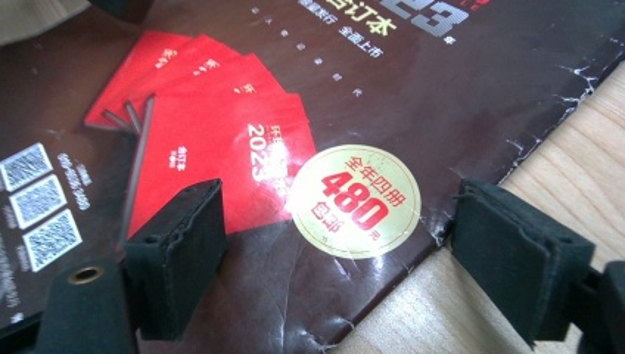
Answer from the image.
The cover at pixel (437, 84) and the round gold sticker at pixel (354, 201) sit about 6.2 cm from each other.
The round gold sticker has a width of 4.3 cm.
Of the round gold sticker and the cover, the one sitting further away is the cover.
